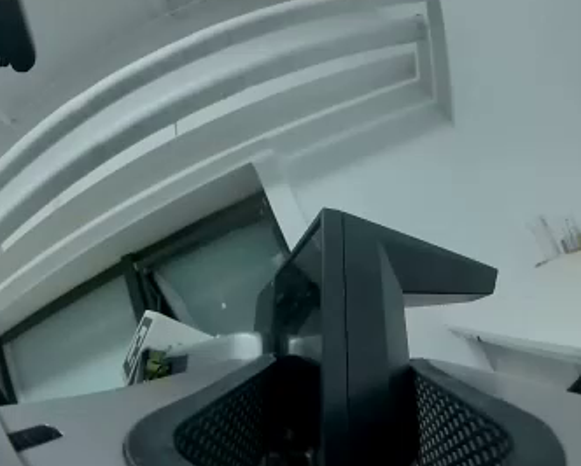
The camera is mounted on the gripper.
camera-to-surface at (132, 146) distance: 105.2 centimeters.
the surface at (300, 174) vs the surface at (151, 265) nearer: The surface at (300, 174).
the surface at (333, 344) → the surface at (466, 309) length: 103.3 centimeters.
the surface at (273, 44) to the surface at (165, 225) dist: 101.1 centimeters.
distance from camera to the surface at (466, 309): 85.5 centimeters.
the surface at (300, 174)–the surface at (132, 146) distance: 74.2 centimeters.
